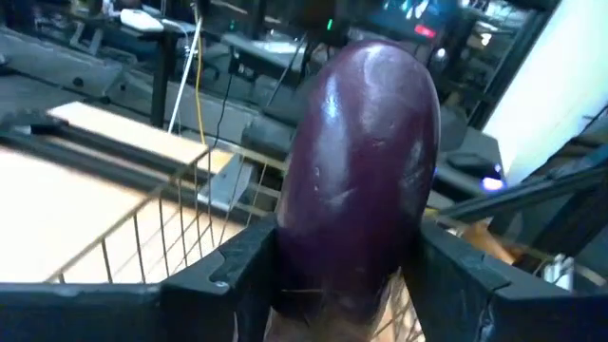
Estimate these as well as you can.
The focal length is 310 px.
Quick check: the dark eggplant wider than 0.8 inches? Reply YES or NO.
Answer: YES.
What is the maximum extent of the dark eggplant, in inches?
Answer: Approximately 3.0 inches.
